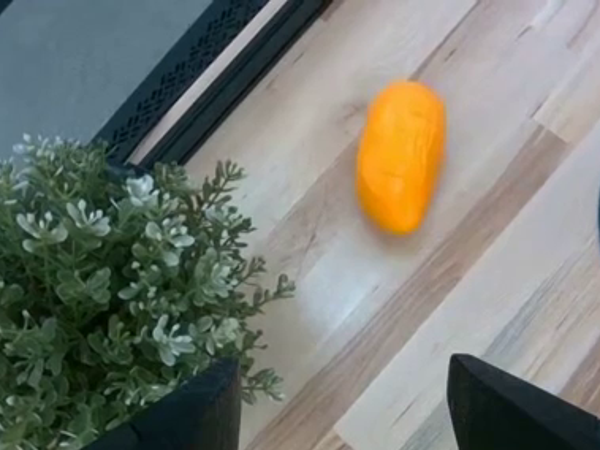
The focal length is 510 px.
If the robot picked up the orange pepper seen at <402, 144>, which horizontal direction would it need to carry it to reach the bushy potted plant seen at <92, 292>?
left
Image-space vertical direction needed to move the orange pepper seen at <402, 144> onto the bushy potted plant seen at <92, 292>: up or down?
down
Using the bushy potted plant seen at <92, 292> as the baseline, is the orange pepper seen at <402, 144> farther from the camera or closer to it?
farther
